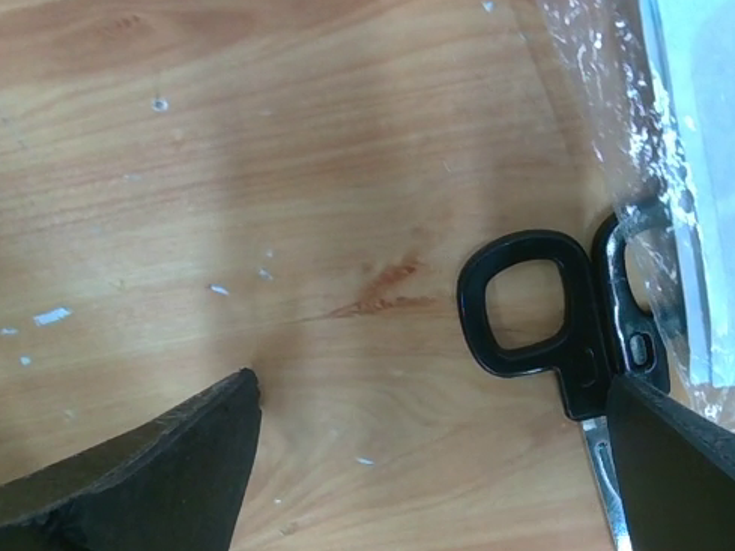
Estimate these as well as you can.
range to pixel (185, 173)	142mm
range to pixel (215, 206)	144mm
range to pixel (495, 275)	144mm
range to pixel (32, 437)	162mm
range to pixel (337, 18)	132mm
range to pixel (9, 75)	139mm
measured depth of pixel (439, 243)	143mm
